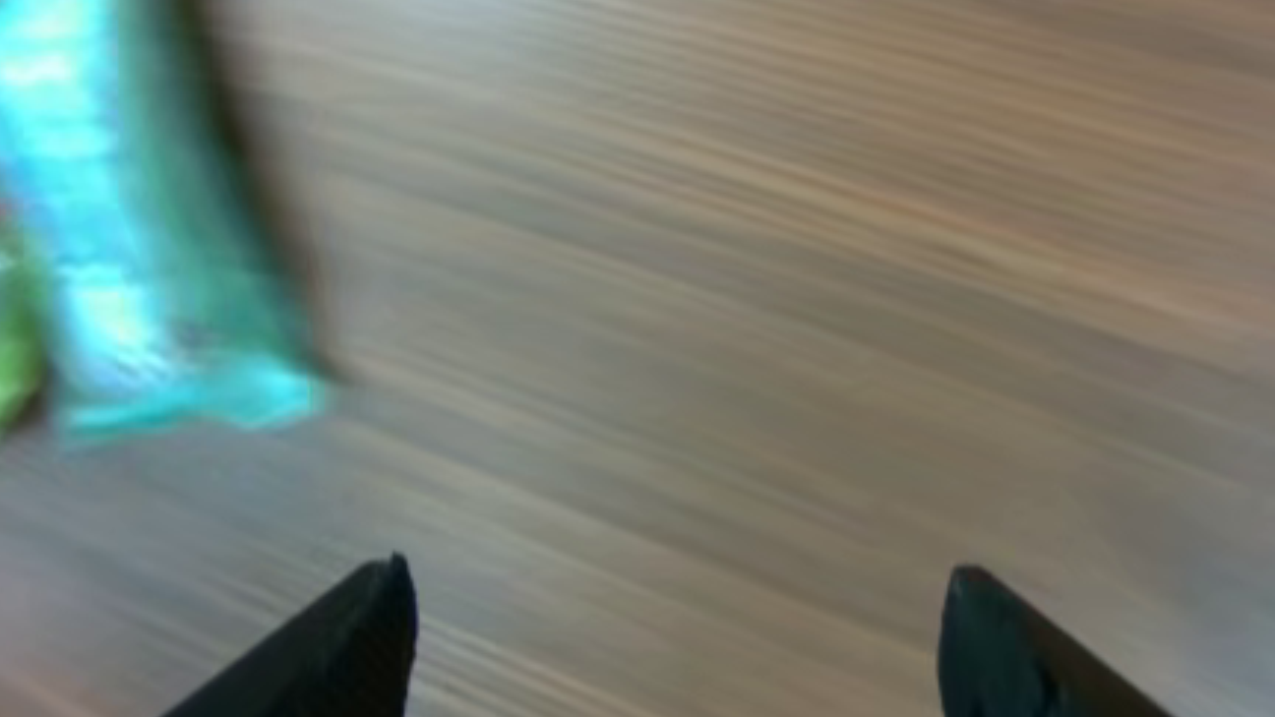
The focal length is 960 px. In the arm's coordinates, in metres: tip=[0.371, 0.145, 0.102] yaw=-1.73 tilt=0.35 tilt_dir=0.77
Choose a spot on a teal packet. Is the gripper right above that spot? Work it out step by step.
Teal packet: at (57, 75)
Where the gripper would land: (830, 312)
Offset right in the image: about -0.172 m
Offset up in the image: about 0.048 m
Image right, in the arm's axes = (cos(yaw), sin(yaw)) = (cos(-1.73), sin(-1.73)) = (-0.159, -0.987)
Image up, in the arm's axes = (-sin(yaw), cos(yaw)) = (0.987, -0.159)
Move = offset right * image right + offset up * image up = -0.172 * (-0.159, -0.987) + 0.048 * (0.987, -0.159) = (0.075, 0.162) m
New position = tip + move = (0.371, 0.145) + (0.075, 0.162) = (0.446, 0.307) m
Distance to move = sqrt(0.075^2 + 0.162^2) = 0.179 m
Lined up (within 0.02 m)? 0.179 >= 0.02, so no
